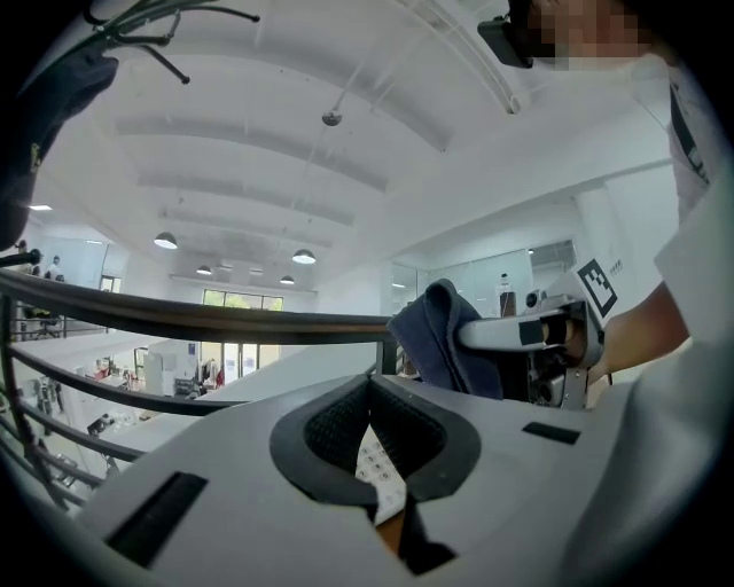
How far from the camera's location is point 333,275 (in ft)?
21.470

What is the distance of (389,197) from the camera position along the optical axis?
4.115 m

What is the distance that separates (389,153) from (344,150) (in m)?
0.924

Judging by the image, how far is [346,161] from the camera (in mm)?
3240

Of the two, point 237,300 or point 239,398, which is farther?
point 237,300

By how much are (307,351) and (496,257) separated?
4921 millimetres

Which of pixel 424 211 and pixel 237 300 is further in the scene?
pixel 237 300

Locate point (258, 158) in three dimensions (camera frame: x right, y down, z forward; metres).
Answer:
(-2.433, -2.968, 2.815)

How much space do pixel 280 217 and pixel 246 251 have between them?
2757 mm

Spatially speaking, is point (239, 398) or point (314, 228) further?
point (314, 228)

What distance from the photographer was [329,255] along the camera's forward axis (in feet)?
22.499

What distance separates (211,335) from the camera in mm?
279

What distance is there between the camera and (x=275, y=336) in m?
0.353

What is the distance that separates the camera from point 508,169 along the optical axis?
74.13 inches

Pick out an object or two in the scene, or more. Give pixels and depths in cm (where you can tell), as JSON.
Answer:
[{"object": "white strip", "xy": [375, 472]}, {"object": "bright white ceiling", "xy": [343, 172], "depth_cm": 344.8}, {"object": "dark railing", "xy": [207, 314]}]

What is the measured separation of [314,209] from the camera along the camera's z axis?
4.754m

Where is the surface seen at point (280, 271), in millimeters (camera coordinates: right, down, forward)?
(-4097, -1067, 7358)

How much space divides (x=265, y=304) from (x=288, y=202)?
5.584m
